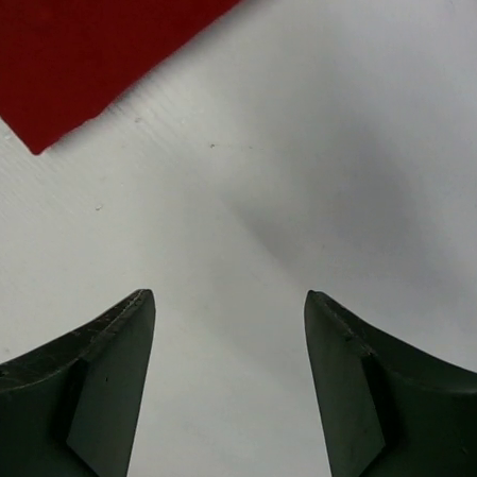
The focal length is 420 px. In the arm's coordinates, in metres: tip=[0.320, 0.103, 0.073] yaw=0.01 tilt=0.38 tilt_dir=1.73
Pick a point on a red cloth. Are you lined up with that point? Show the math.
Red cloth: pixel (48, 55)
Spot straight below the gripper: (237, 218)
Offset right in the image ≈ -0.078 m
Offset up in the image ≈ 0.077 m
Image right, in the arm's axes = (cos(yaw), sin(yaw)) = (cos(0.01), sin(0.01)) = (1.000, 0.010)
Image up, in the arm's axes = (-sin(yaw), cos(yaw)) = (-0.010, 1.000)
Move = offset right × image right + offset up × image up = -0.078 × (1.000, 0.010) + 0.077 × (-0.010, 1.000) = (-0.079, 0.076) m
Target = tip + move = (0.320, 0.103) + (-0.079, 0.076) = (0.241, 0.179) m
Length of the move = √((-0.079)² + 0.076²) = 0.110 m
Lined up (within 0.02 m)? 0.110 ≥ 0.02, so no
